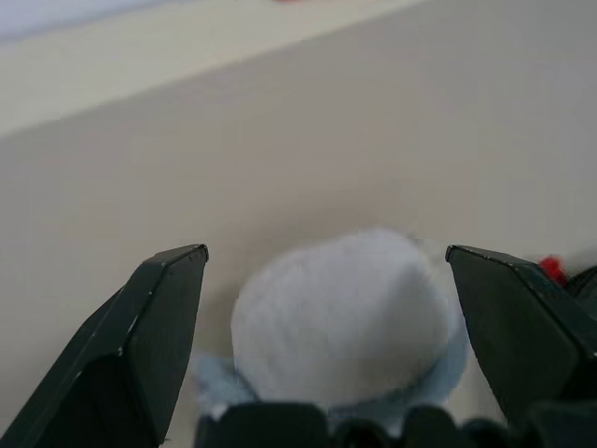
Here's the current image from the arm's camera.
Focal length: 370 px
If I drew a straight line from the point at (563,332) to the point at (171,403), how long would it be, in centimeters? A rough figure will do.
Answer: 7 cm
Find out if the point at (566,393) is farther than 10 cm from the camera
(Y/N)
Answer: N
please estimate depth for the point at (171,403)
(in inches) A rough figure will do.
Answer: 3 in
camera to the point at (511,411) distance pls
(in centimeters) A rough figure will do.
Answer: 7 cm
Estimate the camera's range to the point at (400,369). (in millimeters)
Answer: 105 mm
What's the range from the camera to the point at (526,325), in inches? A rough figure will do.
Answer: 3 in
